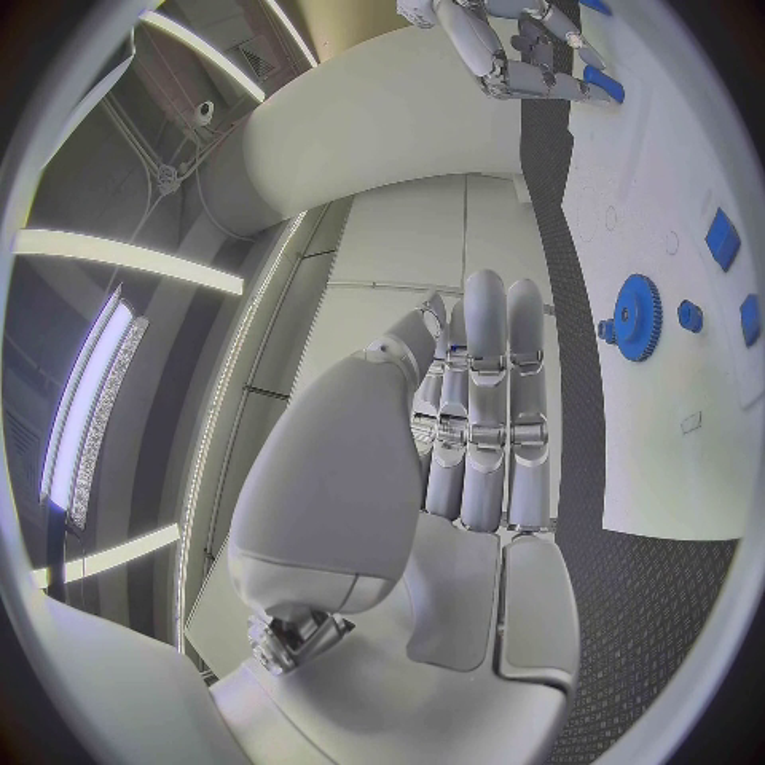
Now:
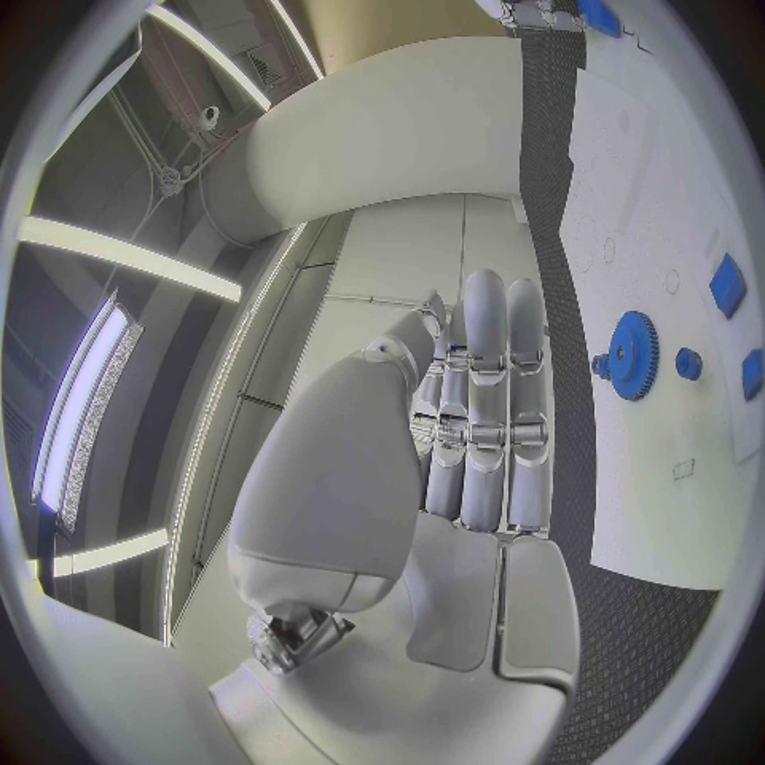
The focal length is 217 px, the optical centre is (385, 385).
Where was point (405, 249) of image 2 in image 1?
[407, 233]
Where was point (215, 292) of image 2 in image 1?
[218, 286]
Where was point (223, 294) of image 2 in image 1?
[226, 287]
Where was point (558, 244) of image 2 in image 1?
[561, 218]
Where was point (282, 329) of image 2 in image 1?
[286, 319]
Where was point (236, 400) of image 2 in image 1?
[242, 392]
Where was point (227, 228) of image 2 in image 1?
[226, 222]
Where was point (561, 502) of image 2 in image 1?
[571, 472]
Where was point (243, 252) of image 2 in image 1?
[243, 245]
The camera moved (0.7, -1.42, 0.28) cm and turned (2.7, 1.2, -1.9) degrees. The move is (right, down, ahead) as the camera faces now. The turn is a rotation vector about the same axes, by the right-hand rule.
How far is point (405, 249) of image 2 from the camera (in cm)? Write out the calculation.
Same point in image 1: (407, 233)
Lens distortion: too large to triangulate
Depth ~ 124.9 cm
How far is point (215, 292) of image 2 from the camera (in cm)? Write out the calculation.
Same point in image 1: (218, 286)
Lens distortion: too large to triangulate
Depth ~ 103.8 cm
